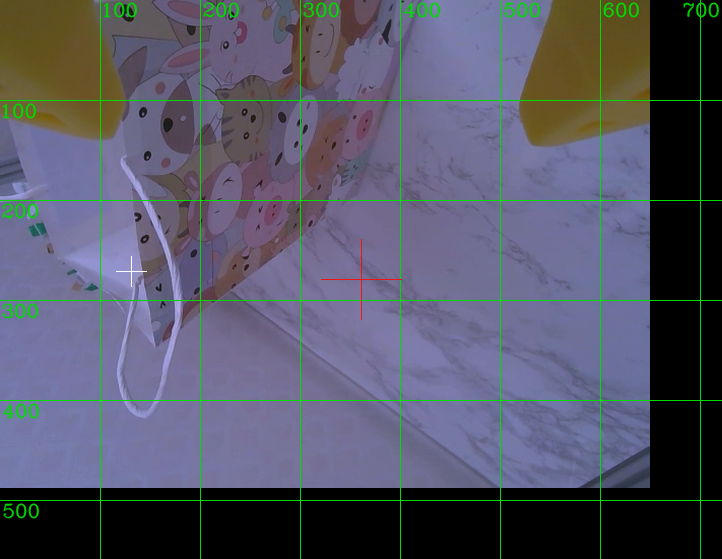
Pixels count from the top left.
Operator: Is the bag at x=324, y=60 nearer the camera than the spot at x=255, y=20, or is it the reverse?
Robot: the spot at x=255, y=20
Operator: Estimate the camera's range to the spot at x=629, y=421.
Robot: 15.0in
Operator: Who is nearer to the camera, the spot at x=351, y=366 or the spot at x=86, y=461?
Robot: the spot at x=86, y=461
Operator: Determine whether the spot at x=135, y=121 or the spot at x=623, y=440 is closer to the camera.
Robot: the spot at x=135, y=121
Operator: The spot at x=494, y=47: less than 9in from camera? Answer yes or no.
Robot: no
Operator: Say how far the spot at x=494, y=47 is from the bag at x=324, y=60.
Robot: 5.7in
